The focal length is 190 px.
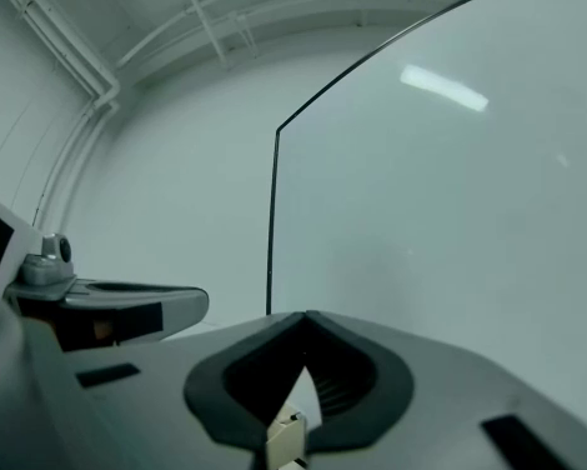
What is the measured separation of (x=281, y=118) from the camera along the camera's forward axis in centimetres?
98.7

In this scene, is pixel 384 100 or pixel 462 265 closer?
pixel 462 265

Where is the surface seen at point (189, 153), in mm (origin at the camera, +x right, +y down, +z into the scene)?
(-687, -516, 1078)

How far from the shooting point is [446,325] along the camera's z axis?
167mm

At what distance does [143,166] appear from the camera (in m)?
1.17

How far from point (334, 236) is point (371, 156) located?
0.15 m

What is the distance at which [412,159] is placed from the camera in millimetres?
224

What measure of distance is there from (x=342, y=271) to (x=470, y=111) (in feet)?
0.99

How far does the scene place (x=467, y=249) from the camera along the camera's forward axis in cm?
16.2

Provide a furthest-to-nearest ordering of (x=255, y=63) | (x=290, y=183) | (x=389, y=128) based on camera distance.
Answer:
(x=255, y=63) > (x=290, y=183) > (x=389, y=128)

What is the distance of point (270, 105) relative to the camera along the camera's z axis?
1042 mm

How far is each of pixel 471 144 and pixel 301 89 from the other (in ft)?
4.04

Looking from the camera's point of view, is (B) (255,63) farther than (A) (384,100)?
Yes

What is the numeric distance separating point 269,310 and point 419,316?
1.066 feet

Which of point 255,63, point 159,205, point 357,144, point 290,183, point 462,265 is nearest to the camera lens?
point 462,265

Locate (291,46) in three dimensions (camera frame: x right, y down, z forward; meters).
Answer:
(-0.046, -1.719, 1.251)

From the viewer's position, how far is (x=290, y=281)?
1.277 feet

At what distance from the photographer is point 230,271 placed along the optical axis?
0.80 meters

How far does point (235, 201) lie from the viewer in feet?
2.91

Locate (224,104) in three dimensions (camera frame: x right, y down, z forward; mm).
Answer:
(-524, -939, 1152)

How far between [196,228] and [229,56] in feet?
6.12

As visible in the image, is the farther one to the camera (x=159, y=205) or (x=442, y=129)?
(x=159, y=205)

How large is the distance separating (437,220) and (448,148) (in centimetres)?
10.0
